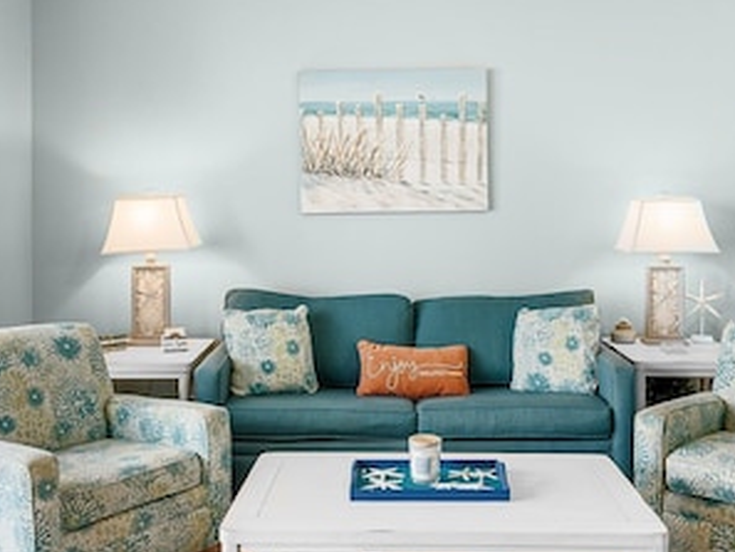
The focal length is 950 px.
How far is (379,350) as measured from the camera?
13.1ft

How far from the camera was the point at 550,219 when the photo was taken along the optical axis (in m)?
4.58

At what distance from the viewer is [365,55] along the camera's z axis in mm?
4548

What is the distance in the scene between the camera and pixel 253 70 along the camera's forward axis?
4.58 metres

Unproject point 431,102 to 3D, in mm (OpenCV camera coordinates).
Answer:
(313, -832, 4527)

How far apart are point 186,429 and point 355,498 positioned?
0.90m

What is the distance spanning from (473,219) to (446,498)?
7.28 feet

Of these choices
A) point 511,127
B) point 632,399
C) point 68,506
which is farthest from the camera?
point 511,127

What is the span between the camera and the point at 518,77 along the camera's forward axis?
178 inches

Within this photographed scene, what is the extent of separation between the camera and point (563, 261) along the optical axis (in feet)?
15.1

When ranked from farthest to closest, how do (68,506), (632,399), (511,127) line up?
(511,127), (632,399), (68,506)

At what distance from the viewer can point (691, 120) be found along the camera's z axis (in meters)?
4.52

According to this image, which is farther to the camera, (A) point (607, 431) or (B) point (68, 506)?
(A) point (607, 431)

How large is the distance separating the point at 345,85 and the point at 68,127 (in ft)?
4.39

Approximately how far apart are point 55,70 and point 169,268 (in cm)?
111

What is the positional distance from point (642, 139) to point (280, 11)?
1.85 m

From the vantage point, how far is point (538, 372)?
12.8ft

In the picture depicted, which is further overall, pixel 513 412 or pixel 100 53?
pixel 100 53

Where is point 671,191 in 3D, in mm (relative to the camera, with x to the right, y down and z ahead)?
(1490, -412, 4550)

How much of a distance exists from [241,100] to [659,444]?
8.48 feet

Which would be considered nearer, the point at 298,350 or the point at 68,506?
the point at 68,506

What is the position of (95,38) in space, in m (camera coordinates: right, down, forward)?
(-1.29, -1.14, 4.61)

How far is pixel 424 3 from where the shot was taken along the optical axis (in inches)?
178
